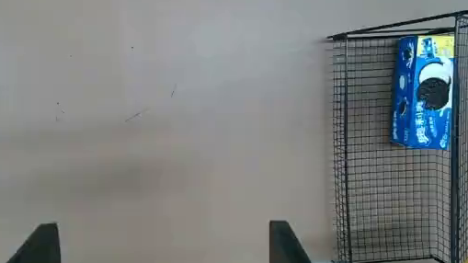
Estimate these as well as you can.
Question: what is distance of the box seen at (423,74) to the camera
In centimetres, please.
Answer: 53.5

Question: Give me the longest visible dimension of the box seen at (423,74). In centimetres, please.
Answer: 16.9

